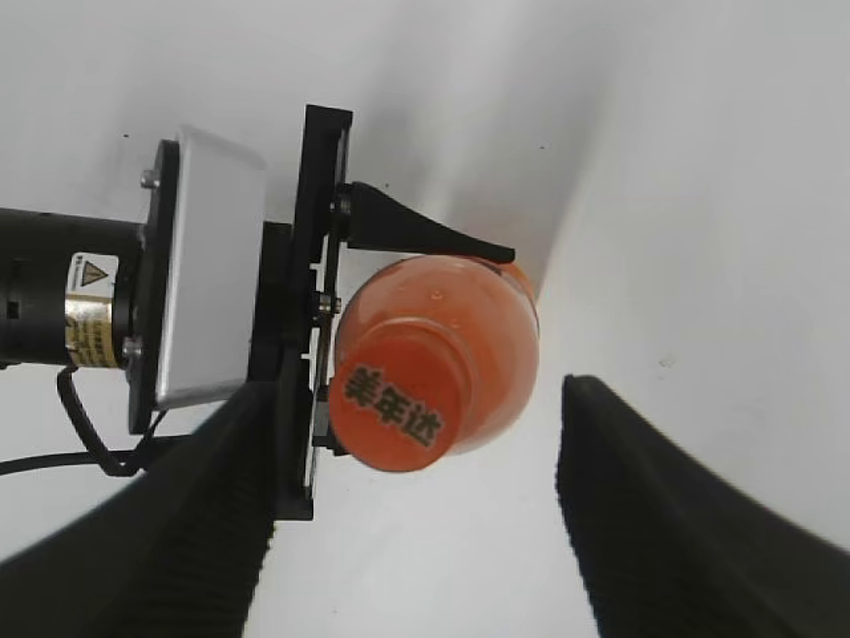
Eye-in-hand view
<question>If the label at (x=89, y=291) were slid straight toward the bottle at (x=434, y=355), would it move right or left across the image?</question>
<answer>Right</answer>
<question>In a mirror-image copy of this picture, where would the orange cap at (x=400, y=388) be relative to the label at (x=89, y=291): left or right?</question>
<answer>Left</answer>
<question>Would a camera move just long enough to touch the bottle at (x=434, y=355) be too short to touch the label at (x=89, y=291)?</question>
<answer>Yes</answer>
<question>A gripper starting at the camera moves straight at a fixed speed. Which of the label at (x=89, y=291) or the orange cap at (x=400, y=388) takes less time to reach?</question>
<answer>The orange cap</answer>
